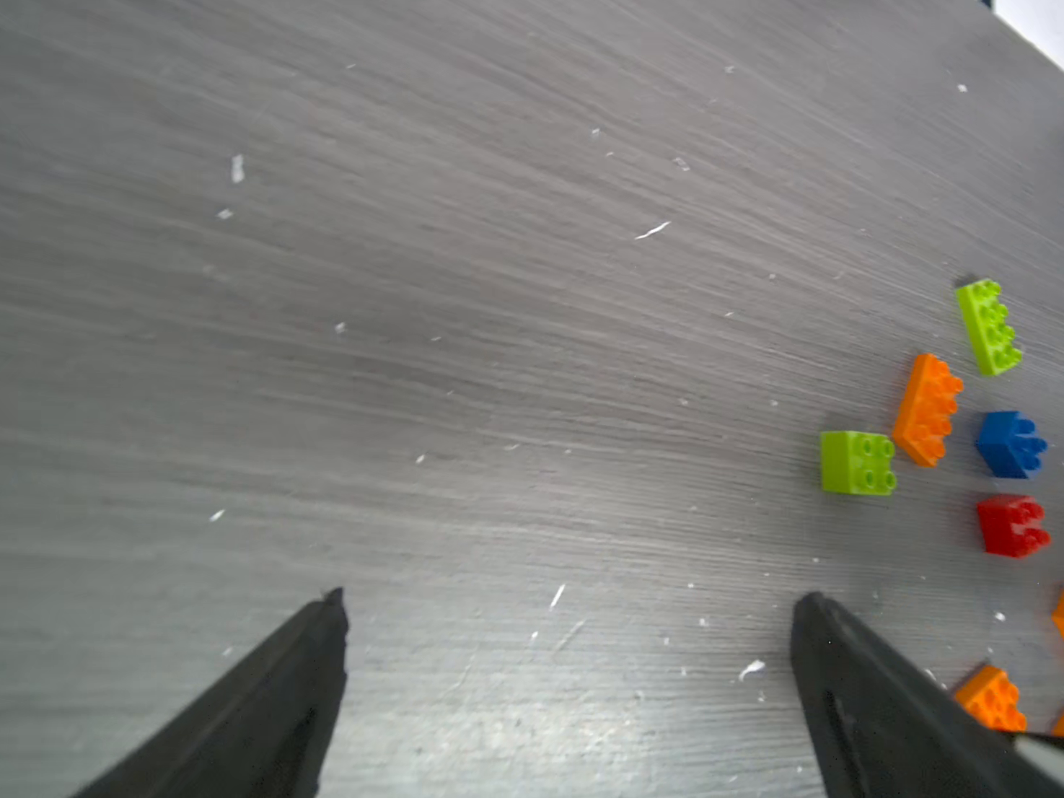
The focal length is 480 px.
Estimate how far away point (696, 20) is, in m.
0.302
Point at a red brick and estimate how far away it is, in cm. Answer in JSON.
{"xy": [1013, 525], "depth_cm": 31.3}
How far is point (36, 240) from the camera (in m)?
0.161
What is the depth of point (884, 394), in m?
0.312
